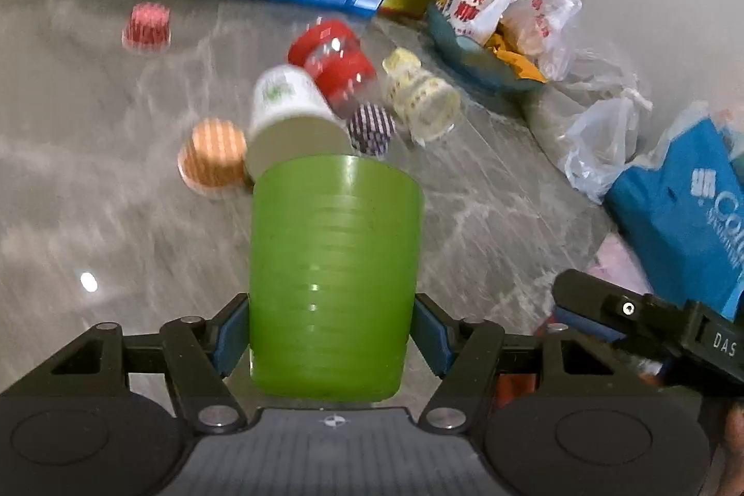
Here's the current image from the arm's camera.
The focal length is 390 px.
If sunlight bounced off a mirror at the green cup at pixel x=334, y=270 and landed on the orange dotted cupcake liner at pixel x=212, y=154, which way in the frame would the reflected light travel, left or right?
Left.
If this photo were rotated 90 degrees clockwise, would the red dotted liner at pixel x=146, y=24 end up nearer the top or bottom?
Top.
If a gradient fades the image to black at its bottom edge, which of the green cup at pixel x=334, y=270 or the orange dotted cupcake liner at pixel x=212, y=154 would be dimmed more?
The green cup.
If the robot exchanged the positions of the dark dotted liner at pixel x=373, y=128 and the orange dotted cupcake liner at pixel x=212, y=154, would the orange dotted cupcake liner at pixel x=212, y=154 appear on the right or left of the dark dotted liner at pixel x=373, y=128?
Right.
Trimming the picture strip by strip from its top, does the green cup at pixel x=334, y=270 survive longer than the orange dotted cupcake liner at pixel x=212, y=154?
Yes.
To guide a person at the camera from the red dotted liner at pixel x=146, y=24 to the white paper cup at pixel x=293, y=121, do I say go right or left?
Right.
